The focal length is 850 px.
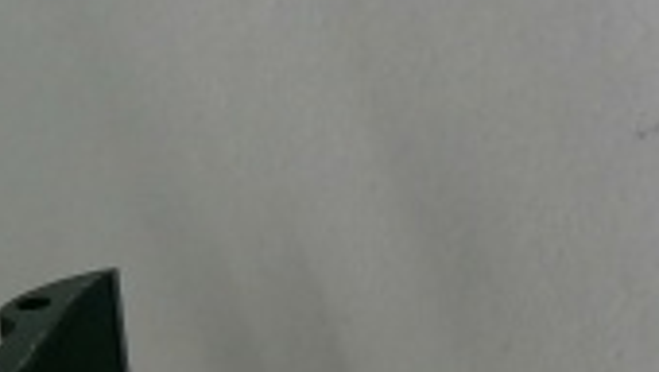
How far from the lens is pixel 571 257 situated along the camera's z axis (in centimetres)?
17.0

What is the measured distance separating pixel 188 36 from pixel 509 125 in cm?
6.7

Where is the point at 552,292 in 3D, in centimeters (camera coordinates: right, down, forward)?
(4.6, 2.2, 16.9)

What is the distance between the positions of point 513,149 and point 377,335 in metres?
0.047

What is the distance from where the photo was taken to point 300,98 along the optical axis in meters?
0.171

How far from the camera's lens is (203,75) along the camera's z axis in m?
0.171

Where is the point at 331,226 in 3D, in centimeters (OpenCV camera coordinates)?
(0.1, 0.8, 16.9)

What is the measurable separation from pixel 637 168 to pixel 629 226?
0.040ft

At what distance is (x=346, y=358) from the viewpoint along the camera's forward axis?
16.6cm

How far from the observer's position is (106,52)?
0.170m

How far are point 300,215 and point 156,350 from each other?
3.9 centimetres

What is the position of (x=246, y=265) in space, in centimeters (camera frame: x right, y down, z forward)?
(-1.6, 1.6, 16.7)

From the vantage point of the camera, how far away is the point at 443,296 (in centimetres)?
16.8

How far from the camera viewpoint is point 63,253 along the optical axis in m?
0.165

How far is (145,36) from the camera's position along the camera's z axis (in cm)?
17.1

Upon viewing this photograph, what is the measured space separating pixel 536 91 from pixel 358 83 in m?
0.037

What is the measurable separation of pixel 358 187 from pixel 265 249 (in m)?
0.022

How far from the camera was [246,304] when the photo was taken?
16.6 cm
